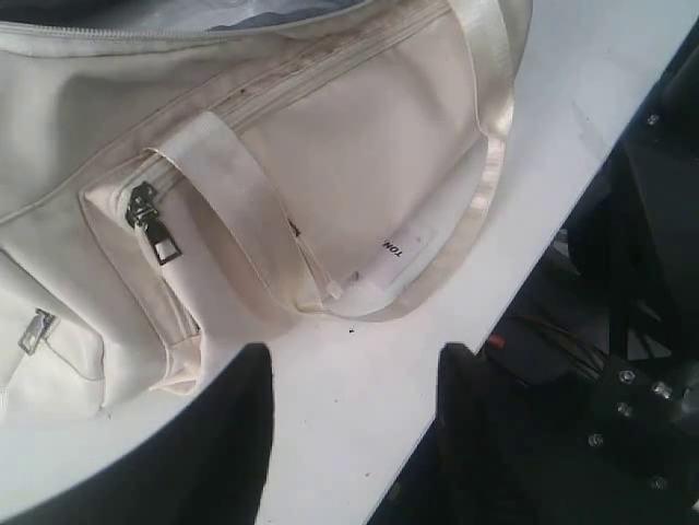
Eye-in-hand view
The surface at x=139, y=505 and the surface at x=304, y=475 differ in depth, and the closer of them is the surface at x=139, y=505.
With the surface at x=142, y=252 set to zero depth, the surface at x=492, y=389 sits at -13.8 cm.
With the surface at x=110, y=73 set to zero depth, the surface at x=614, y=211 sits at 30.4 cm.
